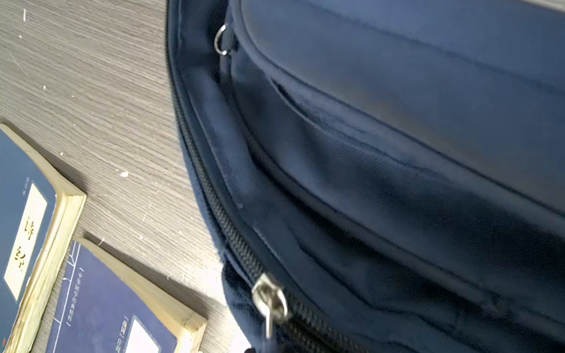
is the camera less than 20 cm away from the point at x=82, y=217
Return JSON.
Answer: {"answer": false}
Depth to the point at x=89, y=22, please. (Unit: cm) Return JSON.
Answer: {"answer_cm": 25.1}
depth of the point at x=435, y=20
(Unit: cm) Return JSON.
Answer: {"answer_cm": 9.5}
From where this photo was taken, how far away is the point at x=164, y=171 (cm)? Return JSON.
Answer: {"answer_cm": 22.6}
In this picture, how far from the camera is the point at x=29, y=14 (cm)? Return JSON.
Answer: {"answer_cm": 27.9}
Report the depth value at the point at x=52, y=131. (Unit: cm) Return JSON.
Answer: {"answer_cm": 27.0}
Length of the straight line joining the point at x=52, y=131 and the point at x=29, y=14 (cm)? Return JSON.
Answer: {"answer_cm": 10.3}
